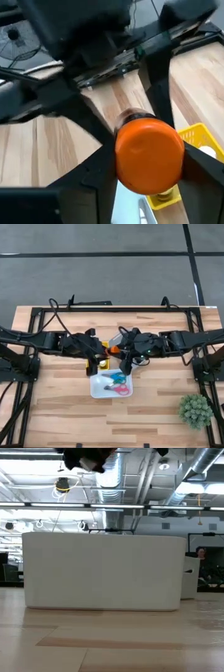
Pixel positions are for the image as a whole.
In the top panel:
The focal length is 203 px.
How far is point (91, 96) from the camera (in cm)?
56.2
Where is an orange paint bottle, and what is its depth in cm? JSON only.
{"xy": [150, 155], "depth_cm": 8.6}
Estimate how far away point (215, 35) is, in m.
0.61
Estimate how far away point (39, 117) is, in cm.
54.6
